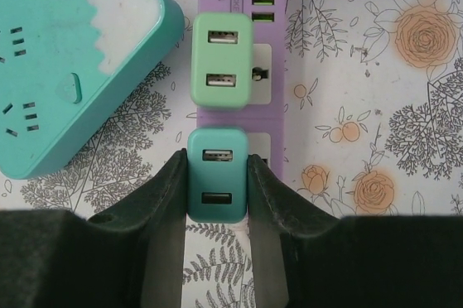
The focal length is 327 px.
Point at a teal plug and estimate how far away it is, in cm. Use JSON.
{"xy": [218, 193], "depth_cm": 13.7}
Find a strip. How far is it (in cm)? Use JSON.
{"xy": [271, 117], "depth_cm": 17.5}
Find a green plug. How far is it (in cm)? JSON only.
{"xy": [221, 73], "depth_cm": 13.5}
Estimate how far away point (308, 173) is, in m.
0.212
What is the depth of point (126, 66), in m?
0.167
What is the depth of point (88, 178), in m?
0.213
